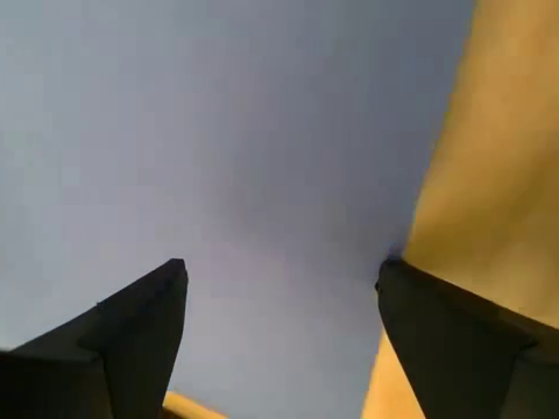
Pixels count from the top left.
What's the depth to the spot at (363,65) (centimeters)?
8.3 cm.
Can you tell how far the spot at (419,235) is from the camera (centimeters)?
9.8 cm, roughly.
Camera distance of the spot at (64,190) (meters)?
That's 0.148 m.
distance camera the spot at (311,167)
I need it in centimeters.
10.0 cm or so.
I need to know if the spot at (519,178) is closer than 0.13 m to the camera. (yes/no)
yes
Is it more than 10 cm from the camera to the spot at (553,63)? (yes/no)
no
